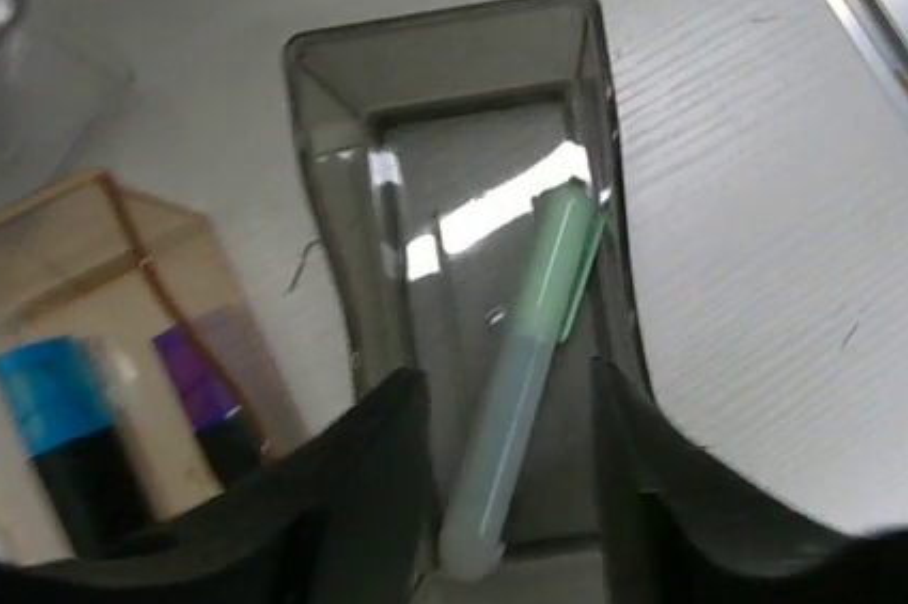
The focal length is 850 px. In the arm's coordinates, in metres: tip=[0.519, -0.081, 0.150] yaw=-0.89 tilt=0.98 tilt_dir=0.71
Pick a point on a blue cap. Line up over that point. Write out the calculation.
Blue cap: pixel (48, 378)
Spot straight below the gripper: (540, 375)
Offset right in the picture: about -0.145 m
Offset up in the picture: about 0.000 m
Picture right, in the arm's axes = (cos(yaw), sin(yaw)) = (cos(-0.89), sin(-0.89)) = (0.629, -0.777)
Picture up, in the arm's axes = (-sin(yaw), cos(yaw)) = (0.777, 0.629)
Move = offset right * picture right + offset up * picture up = -0.145 * (0.629, -0.777) + 0.000 * (0.777, 0.629) = (-0.091, 0.113) m
Goal = tip + move = (0.519, -0.081) + (-0.091, 0.113) = (0.428, 0.032) m
Distance to move = sqrt((-0.091)^2 + 0.113^2) = 0.145 m
Already lined up (within 0.02 m)? 0.145 >= 0.02, so no
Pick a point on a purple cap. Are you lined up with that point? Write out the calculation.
Purple cap: pixel (208, 404)
Spot straight below the gripper: (540, 375)
Offset right in the picture: about -0.098 m
Offset up in the picture: about -0.008 m
Picture right, in the arm's axes = (cos(yaw), sin(yaw)) = (cos(-0.89), sin(-0.89)) = (0.629, -0.777)
Picture up, in the arm's axes = (-sin(yaw), cos(yaw)) = (0.777, 0.629)
Move = offset right * picture right + offset up * picture up = -0.098 * (0.629, -0.777) + (-0.008) * (0.777, 0.629) = (-0.068, 0.071) m
Goal = tip + move = (0.519, -0.081) + (-0.068, 0.071) = (0.451, -0.010) m
Distance to move = sqrt((-0.068)^2 + 0.071^2) = 0.098 m
Lined up (within 0.02 m)? 0.098 >= 0.02, so no
